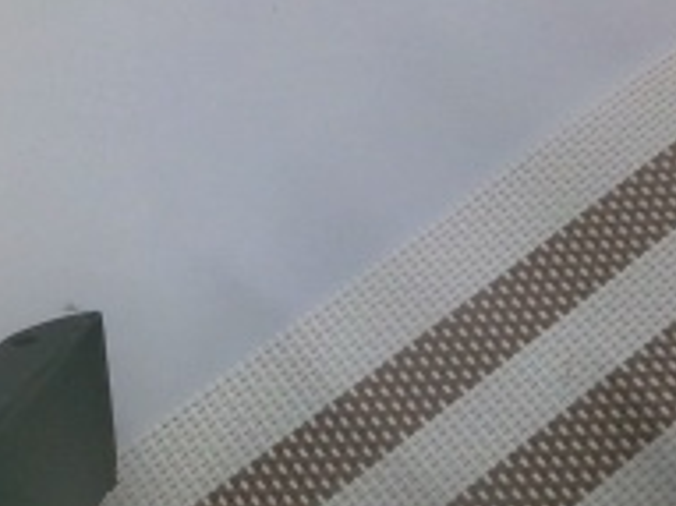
| the point at 139,245 to the striped placemat located at 652,323 straight line | 86 millimetres |
| sensor-to-striped placemat located at 652,323 distance | 121 millimetres |
| the point at 652,228 to the point at 245,337 straight line | 69 millimetres |
| distance camera to the point at 465,58 | 143 millimetres |
| point-to-point distance the point at 465,58–the point at 306,468 | 79 millimetres |
